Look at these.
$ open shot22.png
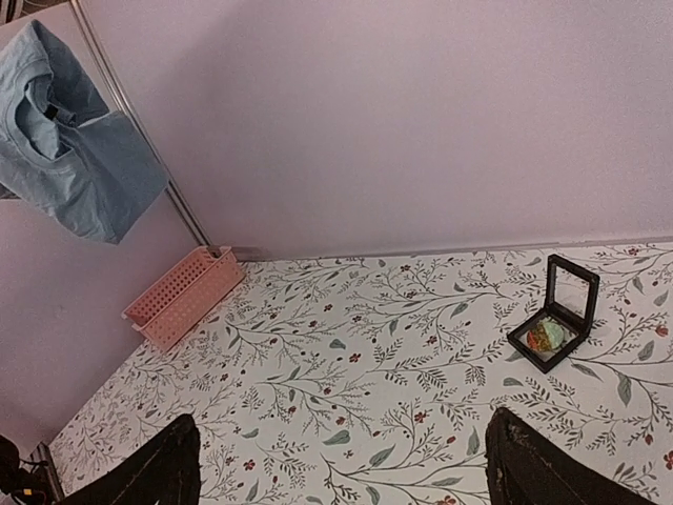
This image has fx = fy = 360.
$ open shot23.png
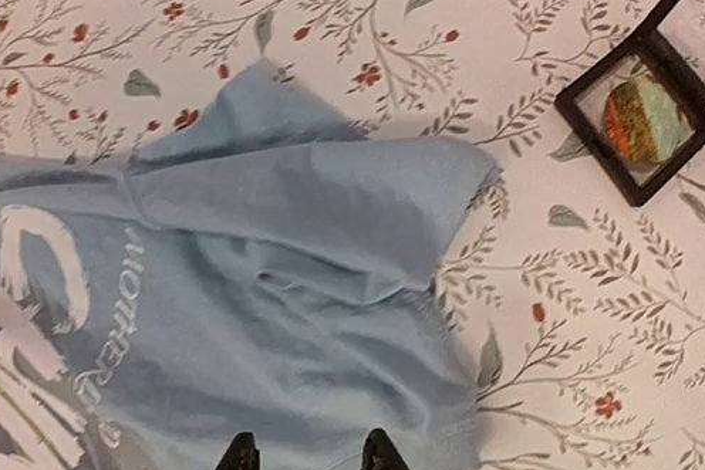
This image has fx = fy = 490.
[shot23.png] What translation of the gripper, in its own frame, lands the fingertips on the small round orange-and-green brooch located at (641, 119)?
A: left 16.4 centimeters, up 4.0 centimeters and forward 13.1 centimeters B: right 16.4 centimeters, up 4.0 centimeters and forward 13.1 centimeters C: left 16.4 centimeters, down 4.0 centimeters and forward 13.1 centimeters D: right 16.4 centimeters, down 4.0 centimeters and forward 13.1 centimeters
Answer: B: right 16.4 centimeters, up 4.0 centimeters and forward 13.1 centimeters
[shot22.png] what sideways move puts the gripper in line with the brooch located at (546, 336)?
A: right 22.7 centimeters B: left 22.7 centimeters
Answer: A: right 22.7 centimeters
